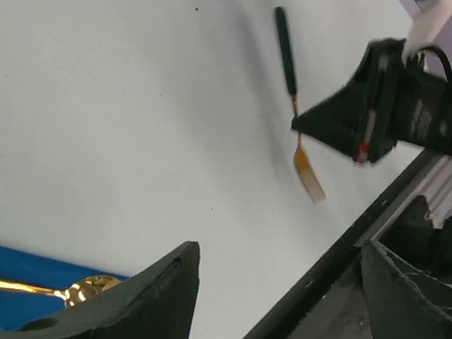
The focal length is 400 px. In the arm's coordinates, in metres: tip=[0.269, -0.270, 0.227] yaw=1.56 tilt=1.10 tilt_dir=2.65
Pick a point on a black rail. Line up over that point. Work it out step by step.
Black rail: pixel (291, 291)
Going straight down, the gripper lands at: (96, 231)
Error right in the image ≈ 0.217 m
Error up in the image ≈ -0.078 m
Image right, in the arm's axes = (cos(yaw), sin(yaw)) = (cos(1.56), sin(1.56)) = (0.011, 1.000)
Image up, in the arm's axes = (-sin(yaw), cos(yaw)) = (-1.000, 0.011)
Move = error right · image right + error up · image up = 0.217 · (0.011, 1.000) + (-0.078) · (-1.000, 0.011) = (0.080, 0.216) m
Goal = tip + move = (0.269, -0.270) + (0.080, 0.216) = (0.349, -0.054) m
Length of the move = √(0.080² + 0.216²) = 0.230 m
Lined up to begin with (within 0.02 m)? 0.230 ≥ 0.02, so no
